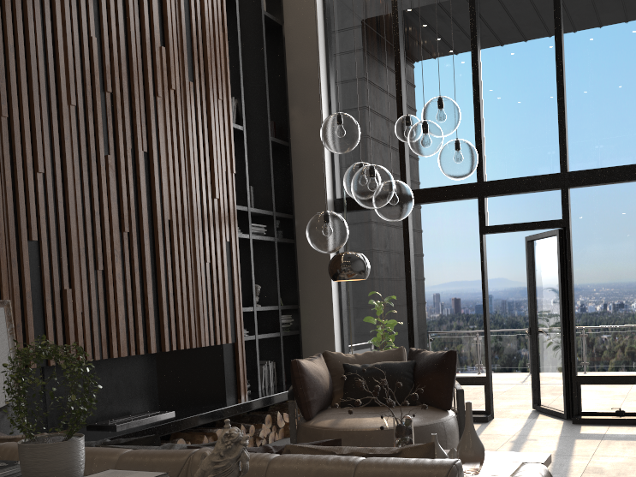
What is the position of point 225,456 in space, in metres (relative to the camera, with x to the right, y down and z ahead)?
(-0.28, 0.66, 2.21)

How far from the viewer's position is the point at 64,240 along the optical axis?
5.33 metres

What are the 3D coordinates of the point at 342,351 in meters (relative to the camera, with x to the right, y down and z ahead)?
(0.28, 1.29, 8.51)

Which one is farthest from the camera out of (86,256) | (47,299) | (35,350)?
(86,256)

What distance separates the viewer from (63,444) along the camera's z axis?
2507 mm

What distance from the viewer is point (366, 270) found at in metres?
5.61

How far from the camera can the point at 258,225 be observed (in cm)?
808

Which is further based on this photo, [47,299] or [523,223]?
[523,223]

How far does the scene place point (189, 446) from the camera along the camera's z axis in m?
2.80

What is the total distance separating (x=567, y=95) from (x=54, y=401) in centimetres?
561

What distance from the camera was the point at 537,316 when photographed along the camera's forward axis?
8.18 meters

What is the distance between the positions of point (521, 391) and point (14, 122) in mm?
7254

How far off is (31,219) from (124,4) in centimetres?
207

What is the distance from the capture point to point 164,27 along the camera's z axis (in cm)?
664

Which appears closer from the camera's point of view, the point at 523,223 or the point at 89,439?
the point at 89,439

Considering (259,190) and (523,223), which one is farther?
(259,190)

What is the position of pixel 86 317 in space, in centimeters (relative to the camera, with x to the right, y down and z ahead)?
(-165, 57, 542)

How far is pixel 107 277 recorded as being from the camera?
5653 mm

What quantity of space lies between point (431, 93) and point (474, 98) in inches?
21.0

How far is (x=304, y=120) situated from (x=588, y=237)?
3.39 m

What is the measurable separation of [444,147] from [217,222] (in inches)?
121

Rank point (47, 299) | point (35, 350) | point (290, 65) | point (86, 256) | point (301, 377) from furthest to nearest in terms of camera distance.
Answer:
point (290, 65) > point (301, 377) > point (86, 256) > point (47, 299) > point (35, 350)

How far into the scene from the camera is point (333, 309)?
27.6ft
